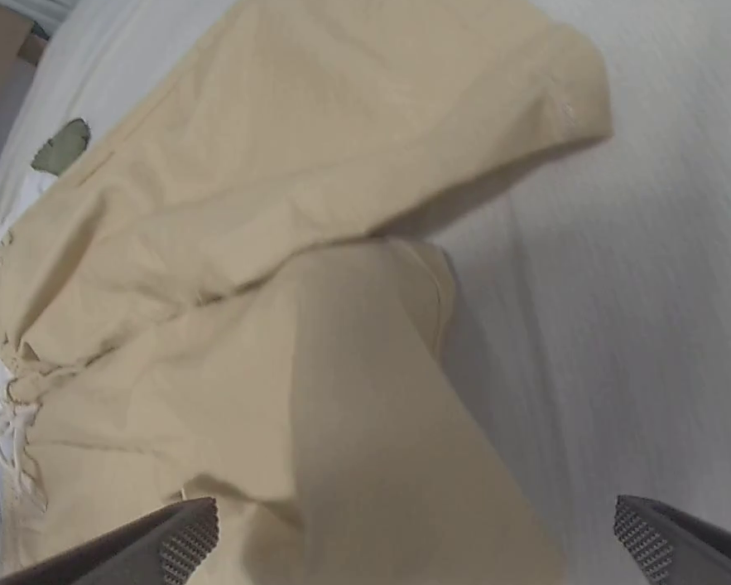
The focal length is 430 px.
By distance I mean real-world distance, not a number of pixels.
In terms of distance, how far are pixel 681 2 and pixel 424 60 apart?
0.100 meters

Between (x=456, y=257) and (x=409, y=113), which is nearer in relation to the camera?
(x=456, y=257)

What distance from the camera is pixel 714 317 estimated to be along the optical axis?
85mm

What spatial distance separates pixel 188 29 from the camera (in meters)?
0.327

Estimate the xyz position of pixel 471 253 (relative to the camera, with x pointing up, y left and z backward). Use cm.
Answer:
(1.2, -3.3, -13.0)

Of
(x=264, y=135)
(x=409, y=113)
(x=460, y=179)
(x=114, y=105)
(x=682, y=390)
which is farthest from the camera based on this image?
(x=114, y=105)

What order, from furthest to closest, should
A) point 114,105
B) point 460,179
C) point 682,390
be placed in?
point 114,105 > point 460,179 > point 682,390

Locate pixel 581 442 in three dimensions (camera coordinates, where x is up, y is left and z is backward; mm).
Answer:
(-39, -55, -99)

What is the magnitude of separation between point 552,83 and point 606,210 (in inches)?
1.88

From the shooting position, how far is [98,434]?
240 mm

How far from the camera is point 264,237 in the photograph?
137 millimetres

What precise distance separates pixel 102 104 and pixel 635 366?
53.0 cm

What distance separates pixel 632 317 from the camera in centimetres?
9.7

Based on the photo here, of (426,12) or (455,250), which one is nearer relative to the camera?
(455,250)

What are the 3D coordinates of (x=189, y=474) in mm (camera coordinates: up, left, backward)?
(-84, 83, -187)

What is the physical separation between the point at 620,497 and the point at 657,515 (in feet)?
0.064

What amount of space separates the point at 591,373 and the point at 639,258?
33mm

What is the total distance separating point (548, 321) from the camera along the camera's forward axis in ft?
0.366

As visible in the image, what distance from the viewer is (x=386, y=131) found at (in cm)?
16.5

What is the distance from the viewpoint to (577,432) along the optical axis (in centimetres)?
10.0

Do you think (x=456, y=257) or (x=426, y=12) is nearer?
(x=456, y=257)

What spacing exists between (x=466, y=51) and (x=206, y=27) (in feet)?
0.837

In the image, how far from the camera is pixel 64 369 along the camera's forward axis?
10.68 inches
